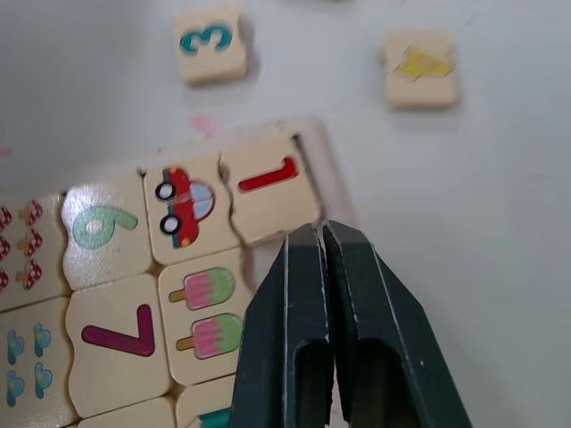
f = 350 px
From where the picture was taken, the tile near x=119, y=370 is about 99 mm away.
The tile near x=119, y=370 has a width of 27 mm.
